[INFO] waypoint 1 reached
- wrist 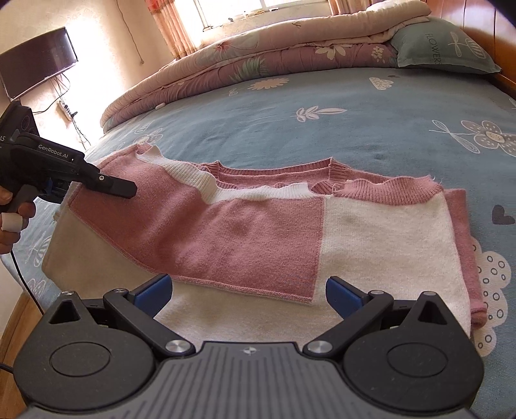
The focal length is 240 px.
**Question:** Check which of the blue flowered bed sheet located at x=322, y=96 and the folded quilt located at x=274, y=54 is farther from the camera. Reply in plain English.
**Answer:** The folded quilt is farther.

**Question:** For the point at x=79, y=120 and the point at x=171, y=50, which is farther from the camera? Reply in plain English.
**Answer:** The point at x=171, y=50 is further away.

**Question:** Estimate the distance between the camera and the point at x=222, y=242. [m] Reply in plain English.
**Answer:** About 0.257 meters from the camera.

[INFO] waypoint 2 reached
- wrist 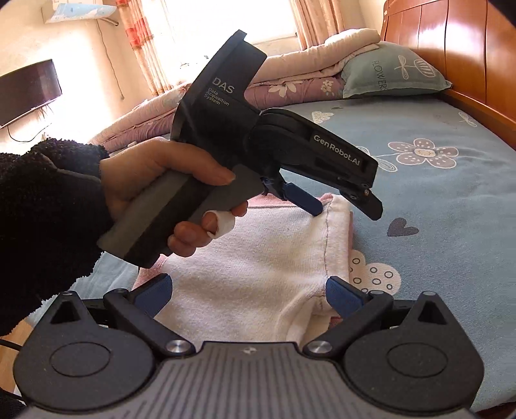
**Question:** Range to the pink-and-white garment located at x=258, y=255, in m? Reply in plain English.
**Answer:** About 0.235 meters from the camera.

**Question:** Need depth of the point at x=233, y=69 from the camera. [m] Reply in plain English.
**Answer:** 0.131 meters from the camera.

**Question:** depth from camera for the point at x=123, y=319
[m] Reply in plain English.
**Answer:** 0.066 meters, roughly.

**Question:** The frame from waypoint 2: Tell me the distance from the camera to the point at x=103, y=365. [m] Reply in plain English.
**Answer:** I'd estimate 0.044 meters.

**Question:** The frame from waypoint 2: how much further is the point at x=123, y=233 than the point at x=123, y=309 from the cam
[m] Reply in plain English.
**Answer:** Roughly 0.072 meters.

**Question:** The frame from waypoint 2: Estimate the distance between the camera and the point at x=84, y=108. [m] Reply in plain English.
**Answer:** Its depth is about 1.771 meters.

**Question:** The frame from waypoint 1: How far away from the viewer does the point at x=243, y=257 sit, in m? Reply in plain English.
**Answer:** The depth is 0.234 meters.

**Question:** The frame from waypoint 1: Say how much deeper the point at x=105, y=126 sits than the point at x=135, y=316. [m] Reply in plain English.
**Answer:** Roughly 1.225 meters farther from the camera.

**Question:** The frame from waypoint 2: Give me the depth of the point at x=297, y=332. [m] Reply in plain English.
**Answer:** Its depth is about 0.156 meters.

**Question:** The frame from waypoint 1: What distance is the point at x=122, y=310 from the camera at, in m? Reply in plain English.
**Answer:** Looks like 0.072 meters.

